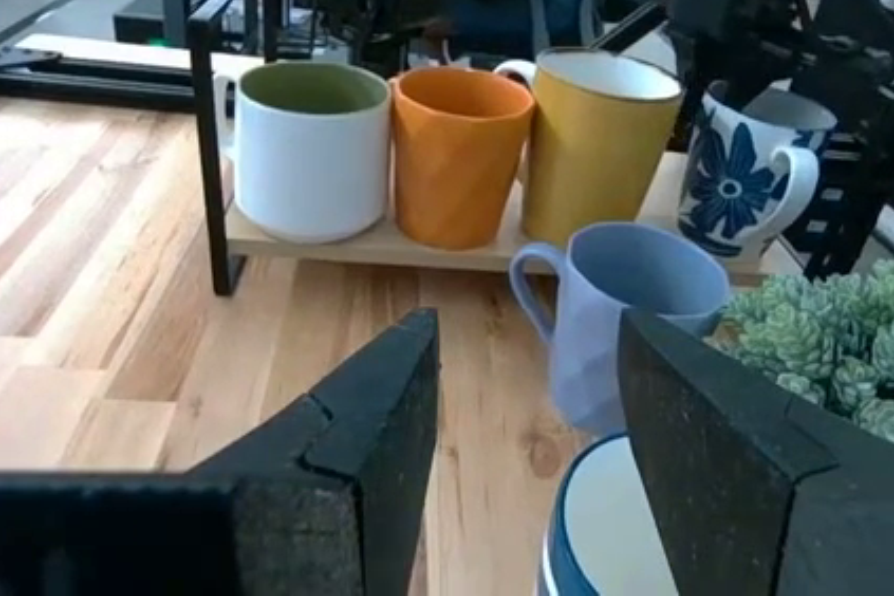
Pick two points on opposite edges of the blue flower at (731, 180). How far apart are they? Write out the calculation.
Actual size ≈ 7.7 cm
Edge pixels: (722, 233), (741, 124)
Size in the image = sqrt((741 - 722)^2 + (233 - 124)^2) = 111 px
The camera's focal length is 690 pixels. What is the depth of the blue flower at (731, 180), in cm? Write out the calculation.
Depth = focal length * actual size / size in the image = 690 * 7.7 / 111 = 47.9 cm
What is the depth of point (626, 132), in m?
0.406
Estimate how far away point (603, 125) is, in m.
0.405
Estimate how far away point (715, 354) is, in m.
0.088
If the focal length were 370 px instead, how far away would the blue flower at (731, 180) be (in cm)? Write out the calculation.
Depth = focal length * actual size / size in the image = 370 * 7.7 / 111 = 25.7 cm
